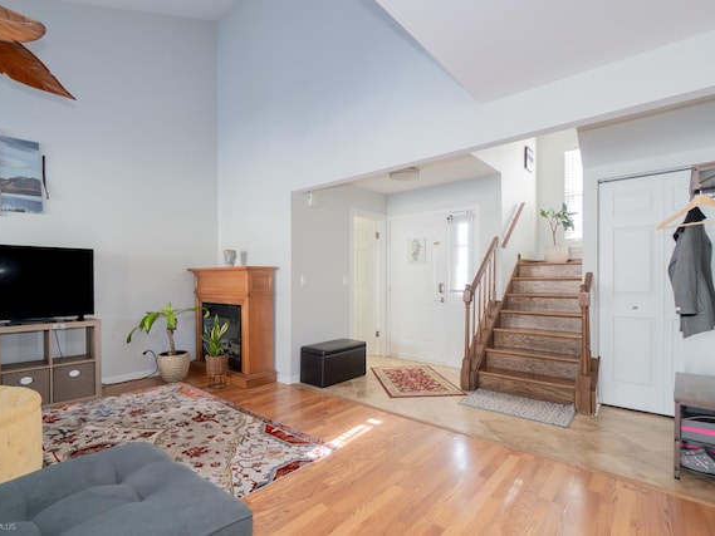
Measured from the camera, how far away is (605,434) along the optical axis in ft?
9.72

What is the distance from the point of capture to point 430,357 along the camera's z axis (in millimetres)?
5411

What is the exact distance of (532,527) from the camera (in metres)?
1.89

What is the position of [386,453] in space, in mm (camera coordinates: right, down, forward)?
(201, 1303, 2637)

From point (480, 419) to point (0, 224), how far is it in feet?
16.2

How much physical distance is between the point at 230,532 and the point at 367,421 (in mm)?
2185

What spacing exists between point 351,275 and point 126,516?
4081 millimetres

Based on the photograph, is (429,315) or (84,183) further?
(429,315)

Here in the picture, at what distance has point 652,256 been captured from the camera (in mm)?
3429

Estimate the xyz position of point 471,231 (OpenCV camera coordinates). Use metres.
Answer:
(1.56, -0.50, 5.15)

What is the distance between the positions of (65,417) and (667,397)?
17.1 ft

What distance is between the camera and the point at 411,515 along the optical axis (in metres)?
1.97

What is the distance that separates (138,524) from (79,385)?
10.9 feet

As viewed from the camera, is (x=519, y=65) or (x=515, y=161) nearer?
(x=519, y=65)

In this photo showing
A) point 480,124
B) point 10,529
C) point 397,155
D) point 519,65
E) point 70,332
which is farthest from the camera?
point 70,332

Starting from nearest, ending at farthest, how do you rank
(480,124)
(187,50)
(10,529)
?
(10,529) → (480,124) → (187,50)

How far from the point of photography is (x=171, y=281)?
15.9ft

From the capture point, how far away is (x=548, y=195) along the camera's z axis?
20.4 feet

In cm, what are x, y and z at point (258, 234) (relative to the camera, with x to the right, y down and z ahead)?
(-125, -43, 472)

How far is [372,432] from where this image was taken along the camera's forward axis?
299cm

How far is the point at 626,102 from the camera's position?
2.23 meters

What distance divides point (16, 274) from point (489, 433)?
445cm

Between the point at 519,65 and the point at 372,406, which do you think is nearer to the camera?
the point at 519,65
